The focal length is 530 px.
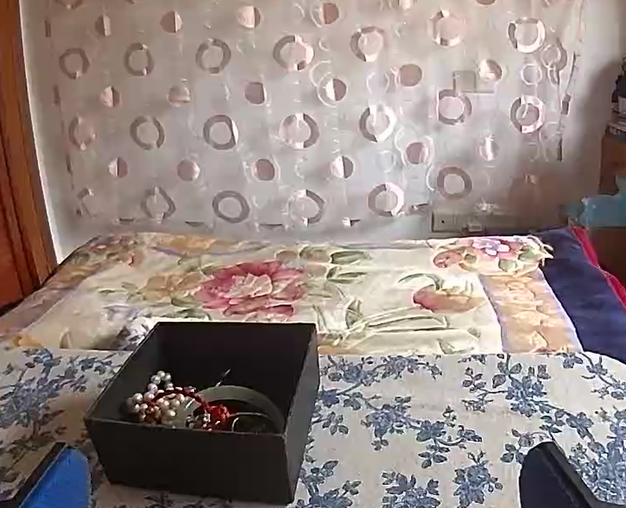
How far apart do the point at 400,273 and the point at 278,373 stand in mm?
965

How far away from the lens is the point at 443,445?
33.6 cm

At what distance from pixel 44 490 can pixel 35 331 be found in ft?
3.541

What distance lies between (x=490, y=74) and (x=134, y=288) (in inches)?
62.15

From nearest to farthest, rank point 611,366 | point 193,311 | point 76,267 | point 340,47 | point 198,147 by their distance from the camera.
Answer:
point 611,366, point 193,311, point 76,267, point 340,47, point 198,147

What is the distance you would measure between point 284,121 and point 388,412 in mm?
1892

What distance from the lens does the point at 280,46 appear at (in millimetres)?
2033

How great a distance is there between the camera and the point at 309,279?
4.333 feet

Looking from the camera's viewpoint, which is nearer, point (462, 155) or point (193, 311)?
point (193, 311)

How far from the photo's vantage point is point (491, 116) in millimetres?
2043

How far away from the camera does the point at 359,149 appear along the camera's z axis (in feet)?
7.088

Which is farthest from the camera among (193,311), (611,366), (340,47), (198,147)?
(198,147)

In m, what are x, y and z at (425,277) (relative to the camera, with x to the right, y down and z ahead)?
(0.278, 0.056, 1.299)

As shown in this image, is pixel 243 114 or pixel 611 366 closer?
pixel 611 366

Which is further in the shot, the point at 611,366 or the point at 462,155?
the point at 462,155

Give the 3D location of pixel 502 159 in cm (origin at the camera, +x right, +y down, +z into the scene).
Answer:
(78.1, -40.0, 209.1)

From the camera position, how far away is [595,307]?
107.8 centimetres

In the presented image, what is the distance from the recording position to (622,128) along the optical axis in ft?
6.262

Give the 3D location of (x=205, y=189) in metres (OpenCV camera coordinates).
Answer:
(-0.464, -0.283, 2.261)

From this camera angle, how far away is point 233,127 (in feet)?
7.093

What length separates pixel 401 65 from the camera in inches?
79.73

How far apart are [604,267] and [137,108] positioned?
1.963m

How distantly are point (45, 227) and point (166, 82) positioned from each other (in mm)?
900
